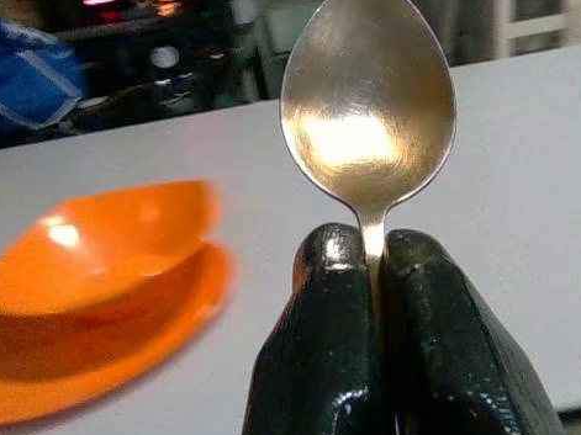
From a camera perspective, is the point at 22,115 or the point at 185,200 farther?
the point at 22,115

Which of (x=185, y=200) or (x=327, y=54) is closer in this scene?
(x=327, y=54)

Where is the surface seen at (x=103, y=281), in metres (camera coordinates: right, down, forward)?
(-0.154, 0.053, 0.430)

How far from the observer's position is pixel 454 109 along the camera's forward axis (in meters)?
0.113

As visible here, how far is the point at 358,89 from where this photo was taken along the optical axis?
11.6cm

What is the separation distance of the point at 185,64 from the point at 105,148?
0.379 meters

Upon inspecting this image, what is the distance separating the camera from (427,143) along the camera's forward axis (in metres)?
0.112

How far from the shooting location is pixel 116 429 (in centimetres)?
29.5

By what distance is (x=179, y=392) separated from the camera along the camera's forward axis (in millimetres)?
307

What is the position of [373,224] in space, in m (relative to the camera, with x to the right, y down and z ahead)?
(0.018, 0.002, 0.110)

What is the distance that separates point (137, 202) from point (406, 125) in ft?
1.218

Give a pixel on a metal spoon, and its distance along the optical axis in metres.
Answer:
(368, 104), 0.115 metres

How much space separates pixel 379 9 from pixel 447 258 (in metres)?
0.067

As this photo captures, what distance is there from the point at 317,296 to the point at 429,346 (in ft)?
0.055

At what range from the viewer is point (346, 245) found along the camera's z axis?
3.37 inches

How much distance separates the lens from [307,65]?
0.117 metres

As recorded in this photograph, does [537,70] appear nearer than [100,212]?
No

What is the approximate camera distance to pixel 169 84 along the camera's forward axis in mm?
1140
